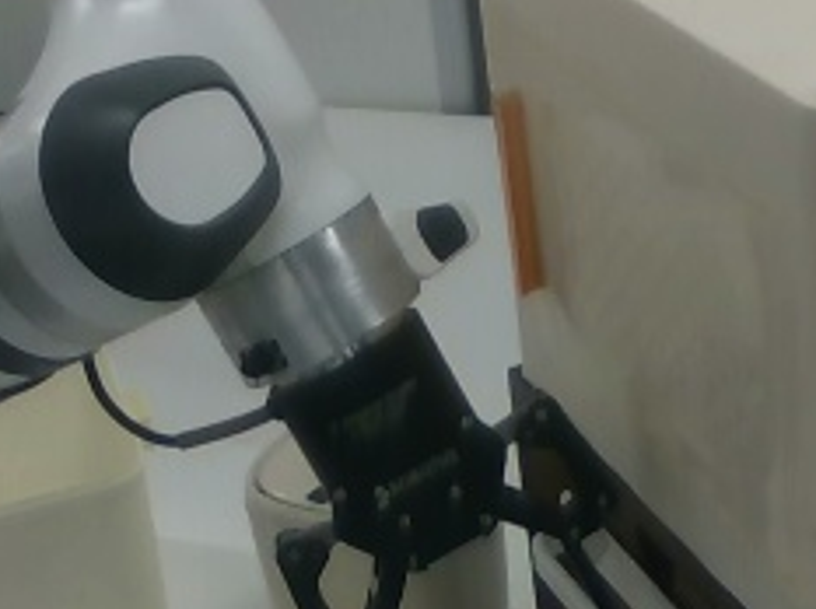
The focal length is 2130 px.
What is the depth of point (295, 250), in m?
0.860
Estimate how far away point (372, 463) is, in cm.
89.3
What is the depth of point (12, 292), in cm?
80.0
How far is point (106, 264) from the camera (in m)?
0.780
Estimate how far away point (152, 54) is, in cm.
81.8
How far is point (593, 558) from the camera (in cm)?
94.3
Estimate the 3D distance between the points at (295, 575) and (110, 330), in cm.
15.5
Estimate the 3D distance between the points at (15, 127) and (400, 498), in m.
0.237
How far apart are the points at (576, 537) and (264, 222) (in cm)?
19.8
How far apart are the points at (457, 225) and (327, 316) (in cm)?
9.8
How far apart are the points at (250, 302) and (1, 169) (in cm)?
12.6
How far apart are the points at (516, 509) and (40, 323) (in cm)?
22.8
